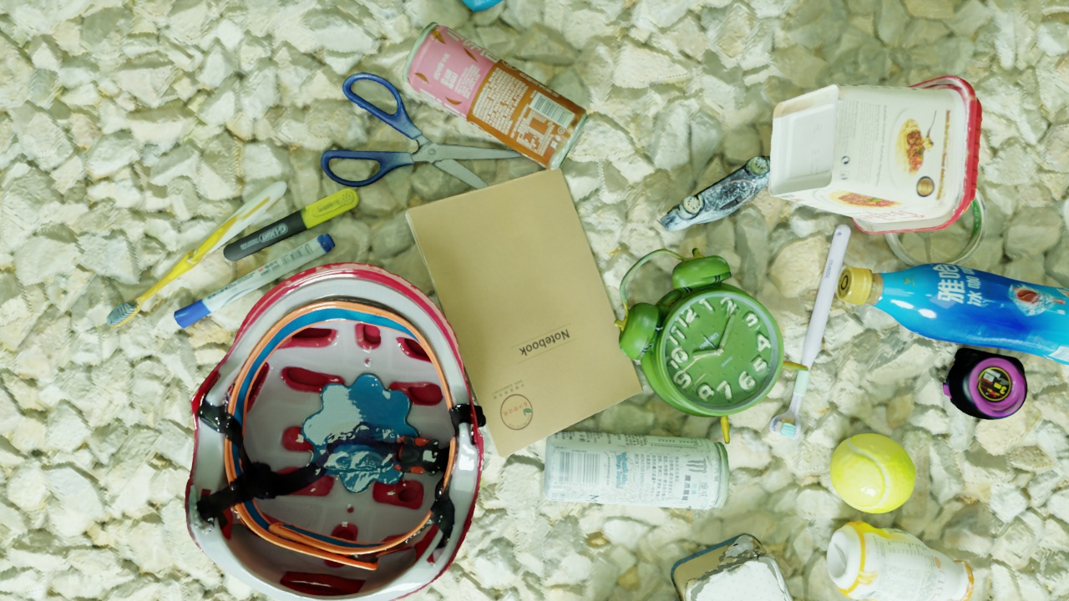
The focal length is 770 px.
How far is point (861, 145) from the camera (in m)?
0.54
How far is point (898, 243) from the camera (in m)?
0.65
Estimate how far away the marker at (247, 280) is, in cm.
64.6
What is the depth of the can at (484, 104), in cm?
62.8
